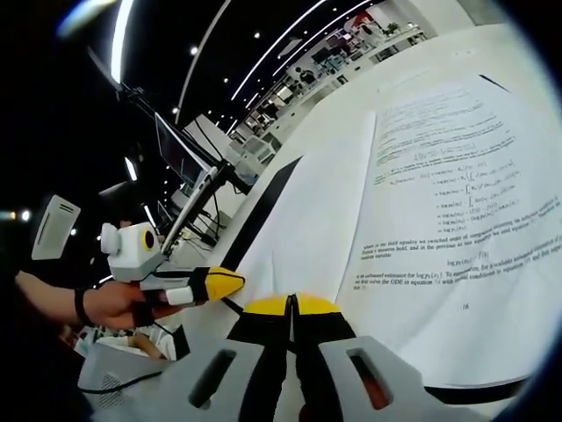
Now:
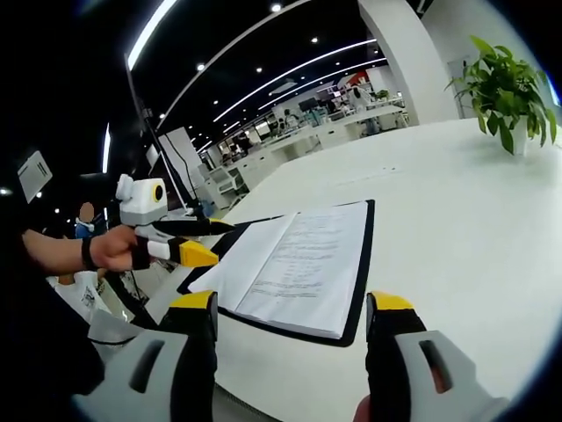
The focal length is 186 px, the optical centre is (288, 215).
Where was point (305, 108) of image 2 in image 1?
[319, 60]
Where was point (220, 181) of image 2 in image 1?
[257, 151]
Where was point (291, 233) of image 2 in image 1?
[388, 132]
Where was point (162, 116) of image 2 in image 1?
[175, 110]
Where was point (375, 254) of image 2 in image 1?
out of view
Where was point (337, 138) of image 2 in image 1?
[366, 73]
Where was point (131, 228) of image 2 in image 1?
moved
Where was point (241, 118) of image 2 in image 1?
[259, 88]
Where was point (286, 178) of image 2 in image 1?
[331, 105]
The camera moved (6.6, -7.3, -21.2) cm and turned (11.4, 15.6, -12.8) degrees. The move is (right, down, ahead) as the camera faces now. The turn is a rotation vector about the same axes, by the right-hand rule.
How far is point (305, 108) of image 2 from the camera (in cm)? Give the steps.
Match in image 1: (319, 60)
Lens distortion: too large to triangulate
Estimated depth ≈ 513.7 cm
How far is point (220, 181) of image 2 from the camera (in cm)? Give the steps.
Match in image 1: (257, 151)
Lens distortion: small
With the camera's turn undone = (257, 151) rotated by (-11.4, -15.6, 12.8) degrees = (216, 176)
Parallax in y = 176 - 181 = -5 px, too small to triangulate
Estimated depth ≈ 335.3 cm
